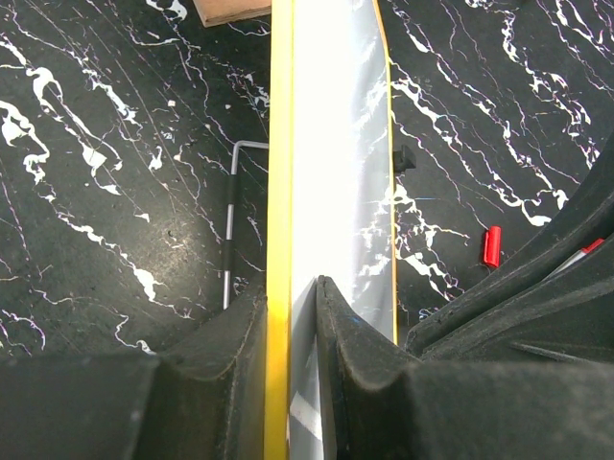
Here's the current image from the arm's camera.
Distance, the spot at pixel [3, 310] to the spot at pixel [496, 117] in cm? Just the number.
50.4
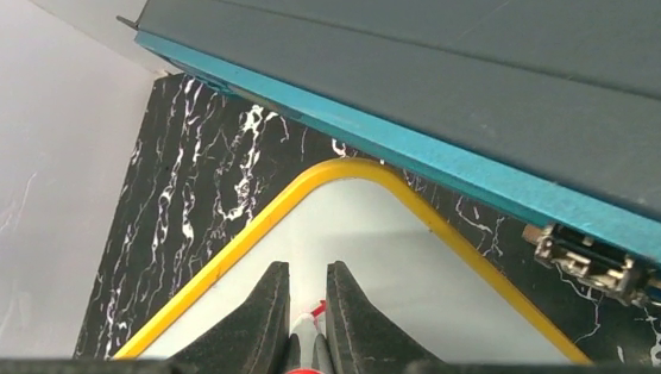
Distance, the spot at pixel [125, 94] to the spot at pixel [33, 148] in cm? Just the number.
16.1
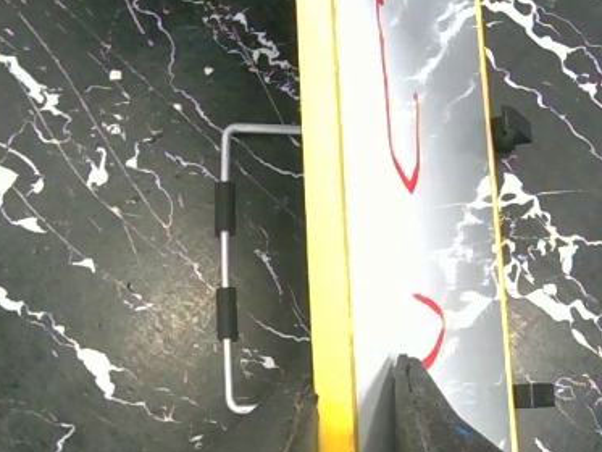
Distance, the spot at pixel [244, 50] to the spot at pixel [389, 149] in cm? Just the number.
26.4
